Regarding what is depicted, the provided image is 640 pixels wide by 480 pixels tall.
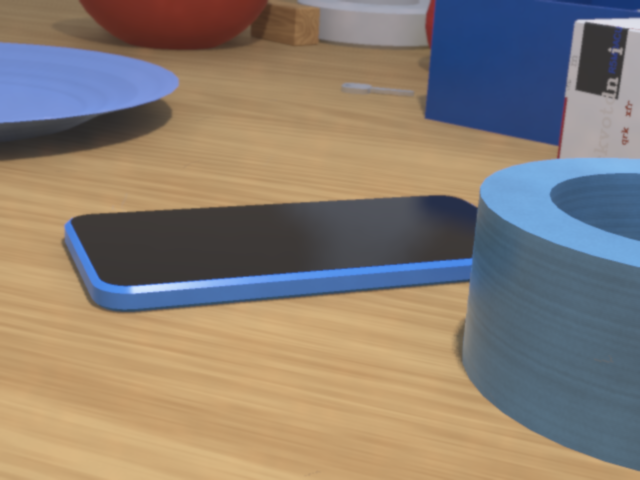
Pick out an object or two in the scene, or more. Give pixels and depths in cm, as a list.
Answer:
- phone [270,250]: 34.1 cm
- key [370,89]: 67.8 cm

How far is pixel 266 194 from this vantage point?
0.435m

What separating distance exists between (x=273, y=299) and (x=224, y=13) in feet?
1.650

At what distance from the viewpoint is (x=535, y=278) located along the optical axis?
242 mm

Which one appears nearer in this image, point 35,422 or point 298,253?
point 35,422

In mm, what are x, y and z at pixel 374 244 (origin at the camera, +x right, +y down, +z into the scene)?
(19, 2, 353)

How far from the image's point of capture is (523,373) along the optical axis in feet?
0.820

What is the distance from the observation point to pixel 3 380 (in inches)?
10.22

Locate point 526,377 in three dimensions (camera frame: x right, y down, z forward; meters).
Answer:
(0.050, 0.033, 0.249)

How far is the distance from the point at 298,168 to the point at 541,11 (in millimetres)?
169

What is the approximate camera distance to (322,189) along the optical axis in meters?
0.447

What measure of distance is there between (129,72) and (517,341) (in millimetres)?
409

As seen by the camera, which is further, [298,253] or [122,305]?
[298,253]

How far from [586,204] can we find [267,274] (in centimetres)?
9.8

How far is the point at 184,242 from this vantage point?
344 millimetres

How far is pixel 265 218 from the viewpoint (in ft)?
1.229

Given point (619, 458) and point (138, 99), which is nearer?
point (619, 458)

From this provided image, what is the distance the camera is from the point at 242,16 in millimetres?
801
